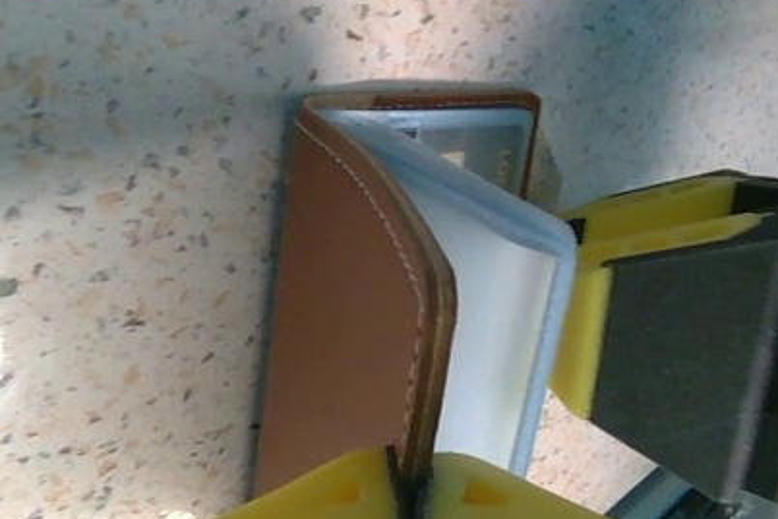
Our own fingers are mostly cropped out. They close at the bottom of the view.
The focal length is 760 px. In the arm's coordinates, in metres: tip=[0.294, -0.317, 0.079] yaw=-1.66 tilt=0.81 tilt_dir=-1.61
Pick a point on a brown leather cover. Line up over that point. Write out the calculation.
Brown leather cover: at (366, 305)
Spot straight below the gripper: (143, 297)
Offset right in the picture ≈ 0.016 m
Offset up in the picture ≈ 0.009 m
Picture right, in the arm's axes = (cos(yaw), sin(yaw)) = (cos(-1.66), sin(-1.66)) = (-0.089, -0.996)
Picture up, in the arm's axes = (-sin(yaw), cos(yaw)) = (0.996, -0.089)
Move = offset right × picture right + offset up × picture up = 0.016 × (-0.089, -0.996) + 0.009 × (0.996, -0.089) = (0.008, -0.017) m
Goal = tip + move = (0.294, -0.317) + (0.008, -0.017) = (0.302, -0.334) m
Distance to move = √(0.008² + (-0.017)²) = 0.019 m
Already lined up (within 0.02 m)? 0.019 < 0.02, so yes
